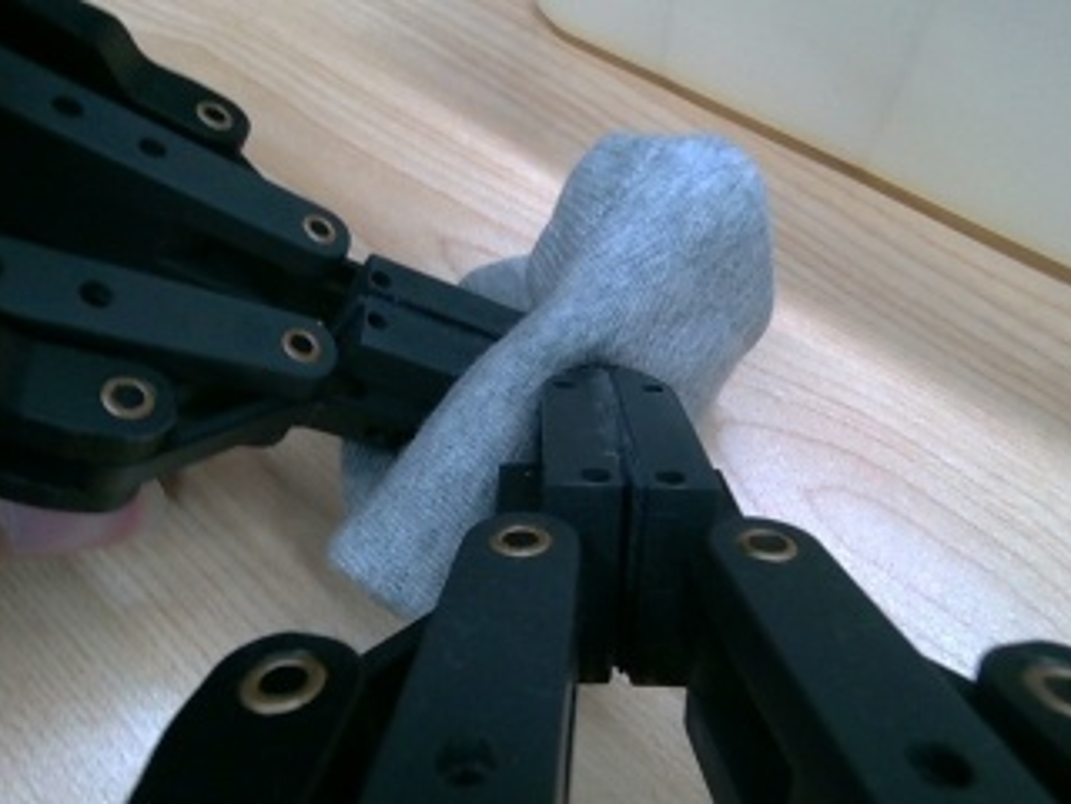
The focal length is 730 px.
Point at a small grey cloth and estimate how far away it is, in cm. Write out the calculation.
Location: (644, 279)
Opposite edges: (354, 582), (756, 169)
Size in pixels = √((756 − 354)² + (582 − 169)²) = 576 px
Actual size ≈ 7.3 cm
Depth = focal length × actual size ÷ size in pixels = 730 × 7.3 ÷ 576 = 9.3 cm
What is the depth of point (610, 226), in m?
0.092
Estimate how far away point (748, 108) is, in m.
0.181
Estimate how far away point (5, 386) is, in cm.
6.7
